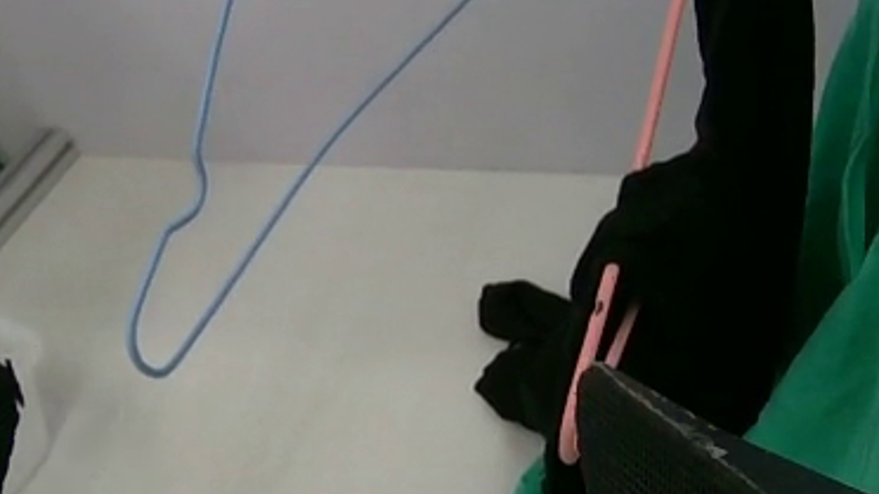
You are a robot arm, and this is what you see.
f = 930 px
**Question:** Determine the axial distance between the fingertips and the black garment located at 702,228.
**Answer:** 20.3 cm.

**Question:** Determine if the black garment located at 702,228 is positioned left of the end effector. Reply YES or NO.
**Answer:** NO.

